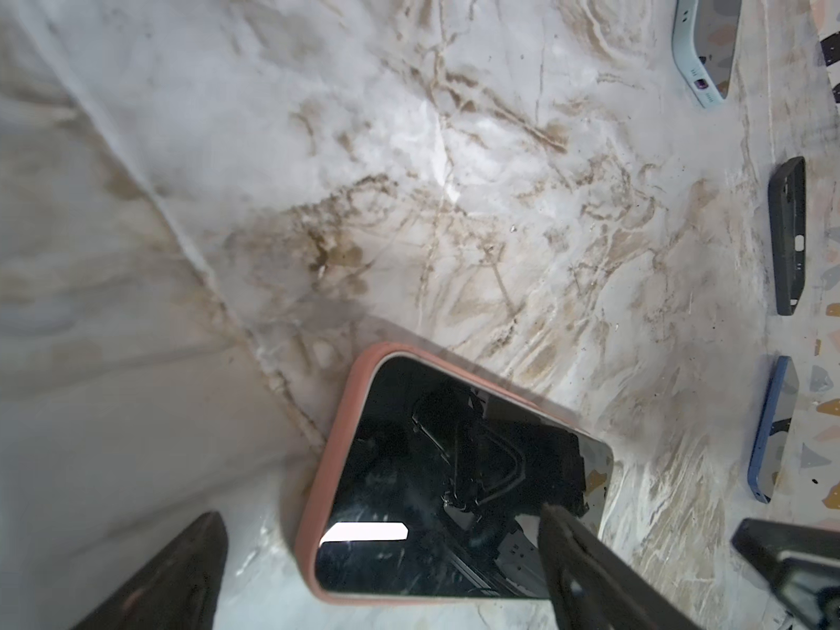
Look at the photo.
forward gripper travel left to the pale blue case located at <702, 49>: 0.212 metres
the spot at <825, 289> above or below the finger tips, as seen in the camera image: Above
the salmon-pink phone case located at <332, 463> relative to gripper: Left by 0.013 metres, then up by 0.009 metres, then forward by 0.015 metres
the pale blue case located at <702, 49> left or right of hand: Right
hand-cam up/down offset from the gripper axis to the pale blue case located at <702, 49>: Up by 0.136 metres
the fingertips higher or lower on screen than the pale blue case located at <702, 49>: Lower
